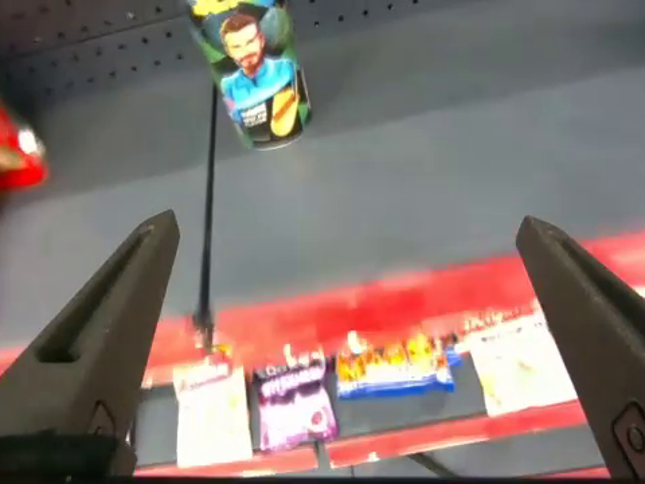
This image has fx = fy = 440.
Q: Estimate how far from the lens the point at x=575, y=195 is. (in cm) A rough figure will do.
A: Approximately 28 centimetres
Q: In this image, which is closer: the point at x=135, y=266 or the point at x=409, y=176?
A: The point at x=135, y=266
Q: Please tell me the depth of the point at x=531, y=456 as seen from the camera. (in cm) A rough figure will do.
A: Approximately 89 centimetres
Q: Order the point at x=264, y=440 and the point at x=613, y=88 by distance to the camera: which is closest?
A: The point at x=613, y=88
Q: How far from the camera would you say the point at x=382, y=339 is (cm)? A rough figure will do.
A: Approximately 29 centimetres
